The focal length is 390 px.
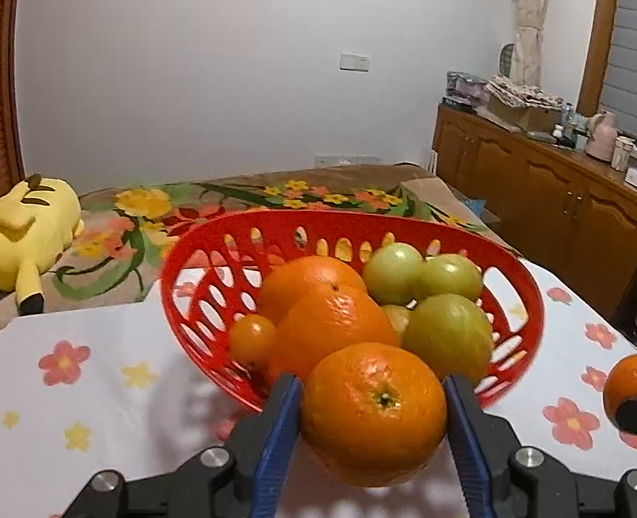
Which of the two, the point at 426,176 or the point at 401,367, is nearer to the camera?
the point at 401,367

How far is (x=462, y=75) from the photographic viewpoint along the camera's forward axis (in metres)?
2.009

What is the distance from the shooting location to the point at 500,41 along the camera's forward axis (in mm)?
2027

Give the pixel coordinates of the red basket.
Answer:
(204, 256)

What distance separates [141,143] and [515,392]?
82.26 inches

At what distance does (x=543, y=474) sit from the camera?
0.062m

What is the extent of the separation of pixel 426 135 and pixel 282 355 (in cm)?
237.0

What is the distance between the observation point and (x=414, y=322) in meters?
0.221

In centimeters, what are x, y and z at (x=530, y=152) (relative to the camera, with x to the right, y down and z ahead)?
(95.8, -51.1, 153.8)

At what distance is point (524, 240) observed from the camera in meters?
1.658

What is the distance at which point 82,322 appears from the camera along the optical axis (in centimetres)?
32.6

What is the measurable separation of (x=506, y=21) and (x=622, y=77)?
3.087ft

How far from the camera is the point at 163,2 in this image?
4.939 ft

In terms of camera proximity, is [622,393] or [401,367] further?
[622,393]

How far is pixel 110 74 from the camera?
1.619 m

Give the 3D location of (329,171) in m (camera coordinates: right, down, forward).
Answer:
(0.040, -0.345, 1.498)

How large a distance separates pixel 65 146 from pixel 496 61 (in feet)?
8.732
